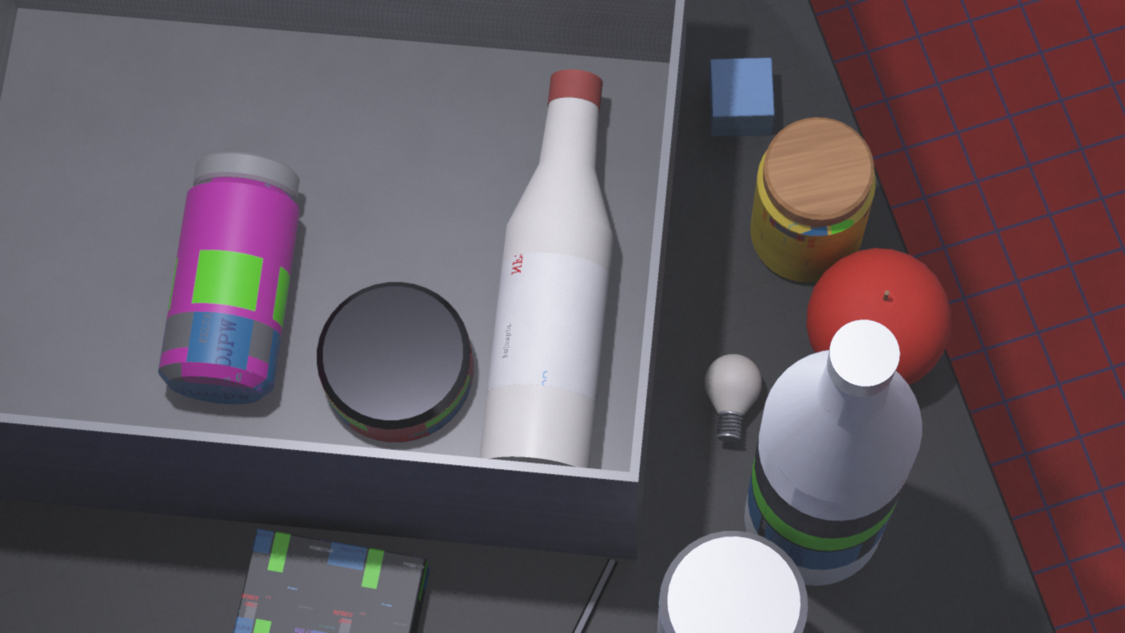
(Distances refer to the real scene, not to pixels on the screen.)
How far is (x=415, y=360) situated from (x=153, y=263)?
0.173m

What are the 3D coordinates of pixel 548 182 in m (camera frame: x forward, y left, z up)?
(1.350, 0.008, 0.074)

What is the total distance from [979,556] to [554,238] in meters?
0.289

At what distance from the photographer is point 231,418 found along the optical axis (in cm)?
136.5

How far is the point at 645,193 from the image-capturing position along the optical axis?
140.1 centimetres

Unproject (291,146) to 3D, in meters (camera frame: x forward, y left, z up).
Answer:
(1.416, 0.157, 0.098)

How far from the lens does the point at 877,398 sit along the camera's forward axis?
107.9 cm

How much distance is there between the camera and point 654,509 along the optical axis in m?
1.346

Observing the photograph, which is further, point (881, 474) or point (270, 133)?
point (270, 133)

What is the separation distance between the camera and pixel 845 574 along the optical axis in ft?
4.328

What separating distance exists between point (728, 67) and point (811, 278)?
13.1cm

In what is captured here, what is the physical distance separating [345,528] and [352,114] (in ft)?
0.813

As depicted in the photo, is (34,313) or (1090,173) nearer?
(34,313)

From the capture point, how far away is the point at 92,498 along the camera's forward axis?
1332mm

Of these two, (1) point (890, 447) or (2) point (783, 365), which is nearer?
(1) point (890, 447)

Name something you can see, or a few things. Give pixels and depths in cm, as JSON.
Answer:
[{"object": "bulb", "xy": [732, 392], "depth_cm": 133.6}, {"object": "can", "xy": [395, 361], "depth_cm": 133.6}]

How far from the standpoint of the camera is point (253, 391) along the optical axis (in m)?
1.331

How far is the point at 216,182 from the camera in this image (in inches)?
52.88
